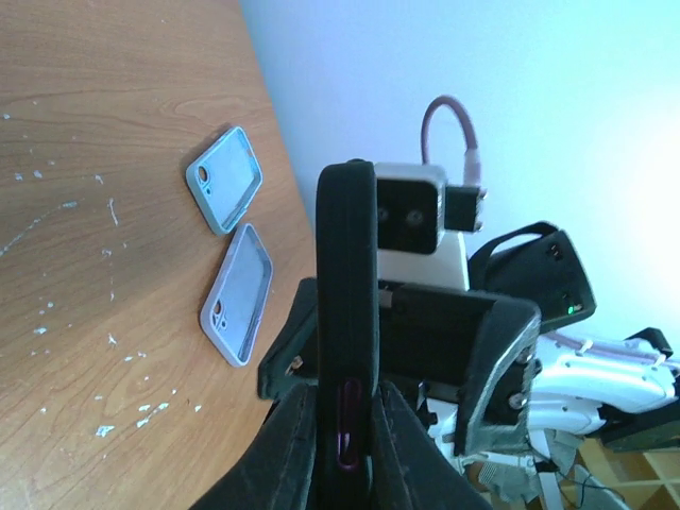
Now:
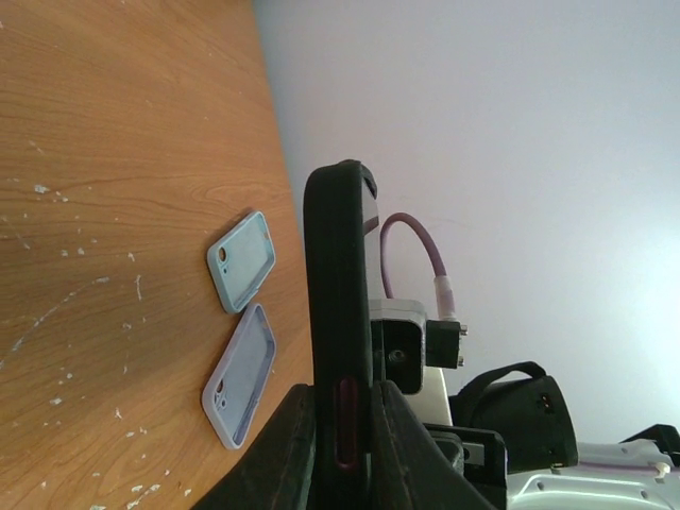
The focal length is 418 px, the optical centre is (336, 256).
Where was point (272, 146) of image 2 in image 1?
[245, 54]
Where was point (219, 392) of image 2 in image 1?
[217, 313]
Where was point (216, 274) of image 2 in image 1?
[198, 195]
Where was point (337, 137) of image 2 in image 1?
[315, 39]
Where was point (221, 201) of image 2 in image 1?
[194, 116]
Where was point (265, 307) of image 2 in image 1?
[256, 227]
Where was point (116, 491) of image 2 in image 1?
[122, 411]
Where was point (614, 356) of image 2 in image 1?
[615, 248]
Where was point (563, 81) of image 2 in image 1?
out of view
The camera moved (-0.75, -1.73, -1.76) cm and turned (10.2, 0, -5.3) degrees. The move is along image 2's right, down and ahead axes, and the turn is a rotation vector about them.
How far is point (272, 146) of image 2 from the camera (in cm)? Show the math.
Match in image 1: (245, 54)
Lens distortion: small
With the camera's turn undone = (245, 54) rotated by (-10.2, 0, 5.3) degrees = (266, 132)
Parallax in y = 132 - 146 = -14 px
Pixels from centre = 132 - 256 = -124 px
Depth = (focal length × move down - pixels from centre × move ahead) / parallax = (418 × (-1.73) - (-124) × (-1.76)) / (-14) = (-723.14 - 218.24) / (-14) = -941.38 / (-14) = 67.2 cm
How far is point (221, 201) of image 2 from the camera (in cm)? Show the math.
Match in image 1: (194, 116)
Lens distortion: small
With the camera's turn undone = (194, 116) rotated by (-10.2, 0, 5.3) degrees = (210, 183)
Parallax in y = 183 - 201 = -18 px
Pixels from centre = 183 - 256 = -73 px
Depth = (focal length × move down - pixels from centre × move ahead) / parallax = (418 × (-1.73) - (-73) × (-1.76)) / (-18) = (-723.14 - 128.48) / (-18) = -851.62 / (-18) = 47.3 cm
